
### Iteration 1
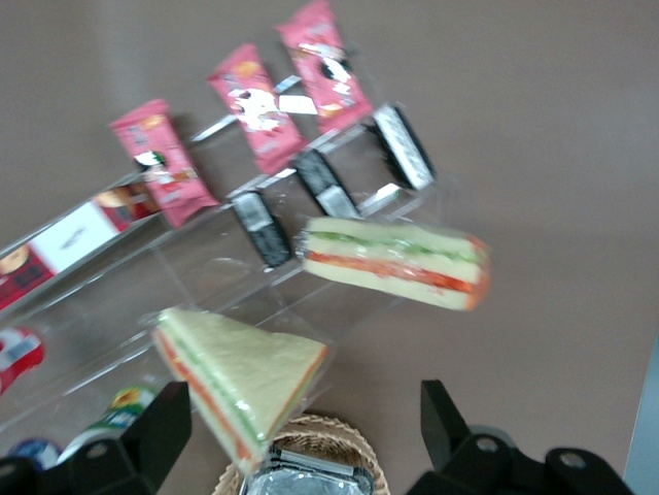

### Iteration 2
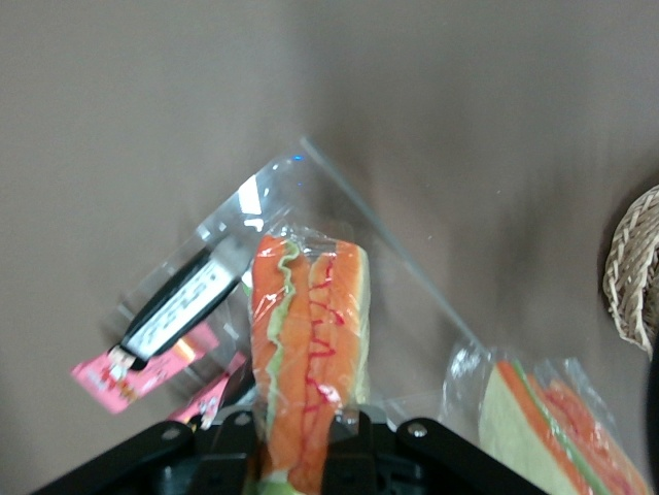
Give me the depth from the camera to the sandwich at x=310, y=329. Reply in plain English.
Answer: Looks like 11.8cm.
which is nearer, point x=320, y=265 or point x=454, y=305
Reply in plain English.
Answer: Point x=320, y=265.
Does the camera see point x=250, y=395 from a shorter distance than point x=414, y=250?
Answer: yes
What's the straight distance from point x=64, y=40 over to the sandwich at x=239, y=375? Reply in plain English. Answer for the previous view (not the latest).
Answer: Approximately 43.0cm.
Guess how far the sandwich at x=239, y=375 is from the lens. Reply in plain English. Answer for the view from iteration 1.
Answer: The camera is 29.7cm from the sandwich at x=239, y=375.
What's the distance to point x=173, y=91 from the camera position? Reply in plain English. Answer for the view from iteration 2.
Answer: Around 33.7cm.
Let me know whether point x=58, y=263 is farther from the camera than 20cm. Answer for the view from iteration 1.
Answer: yes
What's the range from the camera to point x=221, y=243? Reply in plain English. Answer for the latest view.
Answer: Looks like 23.5cm.
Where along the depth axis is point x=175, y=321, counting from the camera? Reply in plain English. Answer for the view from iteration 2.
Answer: Point x=175, y=321 sits about 23.4cm away.
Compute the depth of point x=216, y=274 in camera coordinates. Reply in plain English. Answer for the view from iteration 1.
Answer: 50.2cm.
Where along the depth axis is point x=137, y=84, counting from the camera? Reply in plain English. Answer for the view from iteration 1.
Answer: Roughly 45.6cm from the viewpoint.
